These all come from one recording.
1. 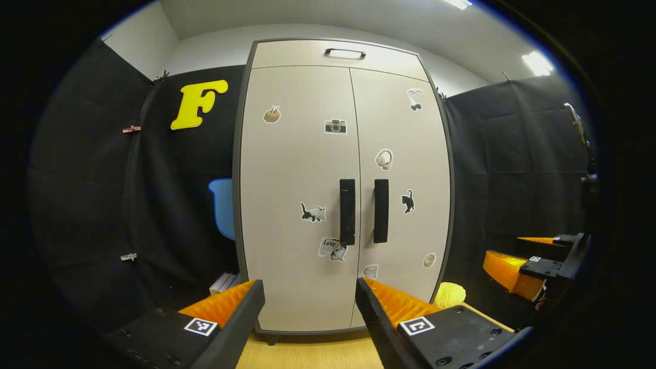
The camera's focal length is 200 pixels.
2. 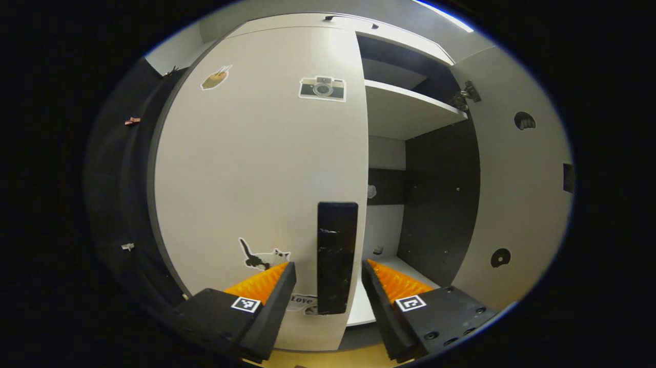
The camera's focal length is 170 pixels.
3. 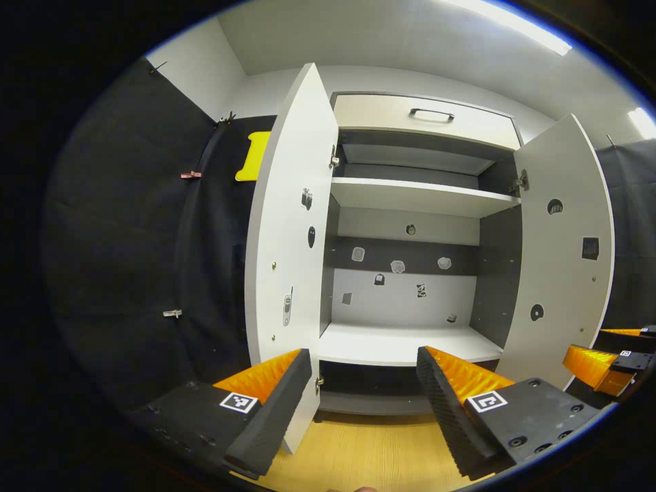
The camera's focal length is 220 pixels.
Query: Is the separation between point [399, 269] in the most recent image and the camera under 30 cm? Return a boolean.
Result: False
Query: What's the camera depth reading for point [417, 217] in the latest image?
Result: 62.6 cm
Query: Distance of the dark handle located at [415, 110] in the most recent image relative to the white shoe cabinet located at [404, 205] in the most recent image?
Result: 29.0 cm
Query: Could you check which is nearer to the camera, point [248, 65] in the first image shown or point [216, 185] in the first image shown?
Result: Point [248, 65] in the first image shown
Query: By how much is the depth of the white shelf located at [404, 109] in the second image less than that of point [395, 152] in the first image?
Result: 15.3 cm
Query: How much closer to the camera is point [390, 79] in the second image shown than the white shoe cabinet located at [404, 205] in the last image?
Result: 24.2 cm
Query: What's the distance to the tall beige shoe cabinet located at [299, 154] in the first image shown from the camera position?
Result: 36.7 cm
